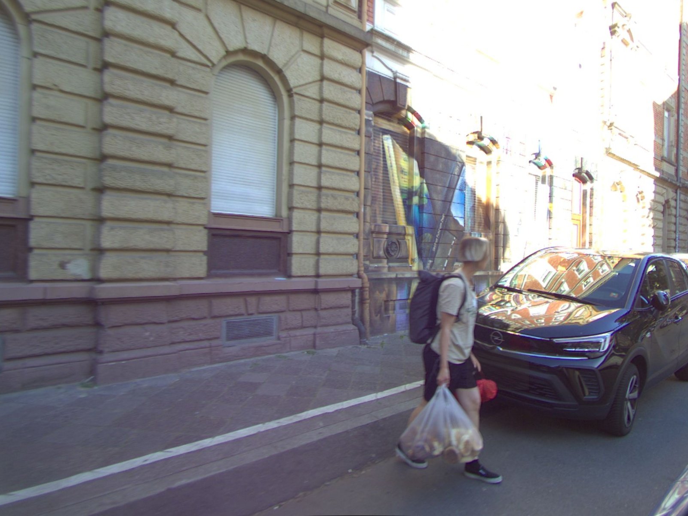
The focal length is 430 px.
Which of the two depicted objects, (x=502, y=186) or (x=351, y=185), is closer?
(x=351, y=185)

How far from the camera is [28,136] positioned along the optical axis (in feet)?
14.1

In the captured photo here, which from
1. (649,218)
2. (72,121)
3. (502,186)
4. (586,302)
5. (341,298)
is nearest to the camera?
(586,302)

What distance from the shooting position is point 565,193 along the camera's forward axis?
1144 centimetres

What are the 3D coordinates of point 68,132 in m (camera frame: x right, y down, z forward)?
(-2.80, -1.22, 4.42)

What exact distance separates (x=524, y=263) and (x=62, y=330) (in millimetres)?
5060

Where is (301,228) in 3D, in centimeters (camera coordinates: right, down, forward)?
(-60, -39, 600)

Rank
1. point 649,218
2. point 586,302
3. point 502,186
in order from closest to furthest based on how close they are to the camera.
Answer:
point 586,302 → point 502,186 → point 649,218

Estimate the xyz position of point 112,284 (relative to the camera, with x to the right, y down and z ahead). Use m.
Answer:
(-2.37, 0.27, 4.47)

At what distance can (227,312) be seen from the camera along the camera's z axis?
5.35 m

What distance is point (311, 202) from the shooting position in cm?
608

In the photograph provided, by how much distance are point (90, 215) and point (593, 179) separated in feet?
44.2

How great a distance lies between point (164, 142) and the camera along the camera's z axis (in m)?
4.77

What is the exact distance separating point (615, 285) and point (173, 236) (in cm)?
469

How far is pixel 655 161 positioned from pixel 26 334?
1997 centimetres

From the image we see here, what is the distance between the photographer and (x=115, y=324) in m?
4.52

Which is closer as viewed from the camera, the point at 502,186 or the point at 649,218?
the point at 502,186

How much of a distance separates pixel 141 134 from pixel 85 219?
105cm

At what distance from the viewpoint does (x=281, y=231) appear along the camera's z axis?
5.94m

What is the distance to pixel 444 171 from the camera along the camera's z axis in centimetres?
821

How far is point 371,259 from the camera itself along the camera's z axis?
7.28 meters

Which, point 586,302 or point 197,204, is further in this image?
point 197,204

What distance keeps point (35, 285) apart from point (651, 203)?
1908 cm
